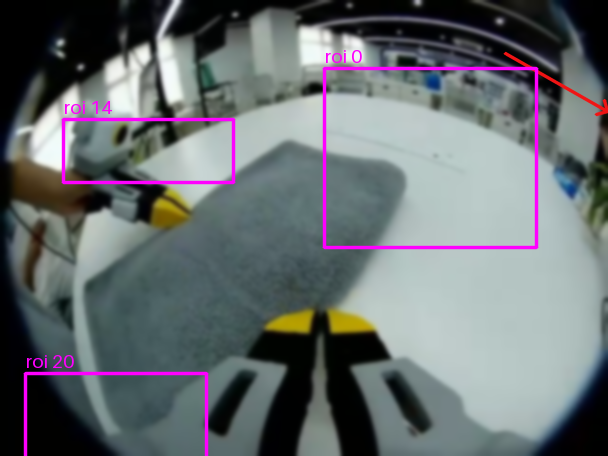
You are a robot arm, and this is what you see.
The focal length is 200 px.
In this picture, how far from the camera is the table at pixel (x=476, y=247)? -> I'd say 14.9 cm.
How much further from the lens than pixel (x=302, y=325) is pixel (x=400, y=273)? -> Roughly 5.3 cm.
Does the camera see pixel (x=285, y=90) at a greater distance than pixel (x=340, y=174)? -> yes
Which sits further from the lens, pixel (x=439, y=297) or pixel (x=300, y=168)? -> Pixel (x=300, y=168) is deeper.
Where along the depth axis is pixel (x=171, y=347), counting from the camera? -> It's roughly 9.4 cm from the lens.
